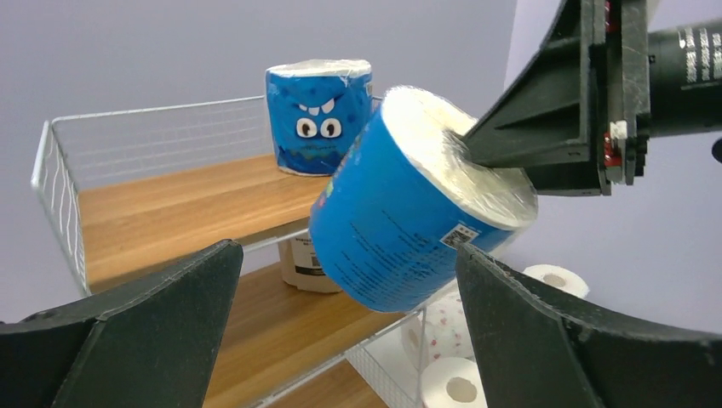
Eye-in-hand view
Input: Suppose a sound pulse were emitted from the camera. Which would it hit later, the tan roll @ (305, 265) or the held blue roll @ (409, 204)?
Output: the tan roll
Input: Suppose both were swapped for identical balls at the same spots. Which ball would appear larger, the tan roll @ (305, 265) or the held blue roll @ (409, 204)?
Output: the held blue roll
